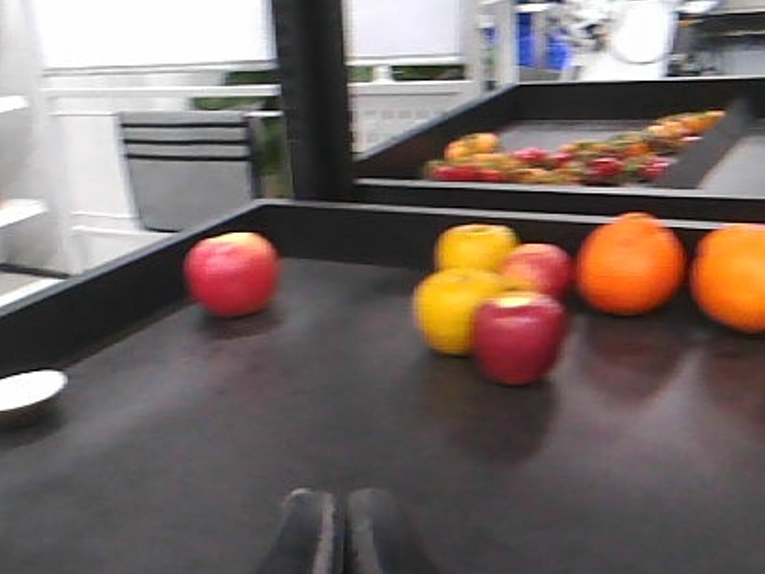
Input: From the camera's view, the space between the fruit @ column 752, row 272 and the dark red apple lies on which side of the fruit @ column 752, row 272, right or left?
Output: left
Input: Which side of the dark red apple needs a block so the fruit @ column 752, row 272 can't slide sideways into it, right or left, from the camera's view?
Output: right
